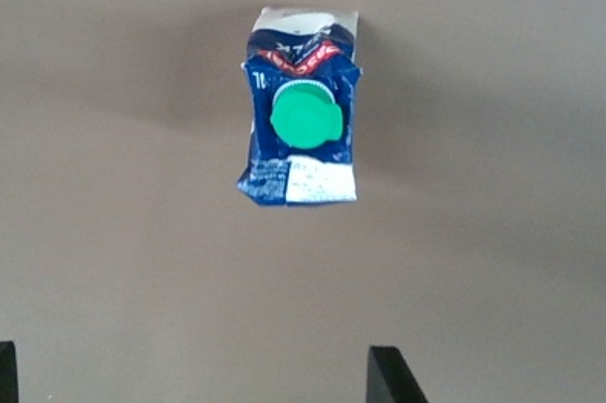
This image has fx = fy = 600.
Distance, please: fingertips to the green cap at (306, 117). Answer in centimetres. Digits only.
15.1
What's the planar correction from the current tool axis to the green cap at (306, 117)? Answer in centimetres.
right 4.5, up 5.7
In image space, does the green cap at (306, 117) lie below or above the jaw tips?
above
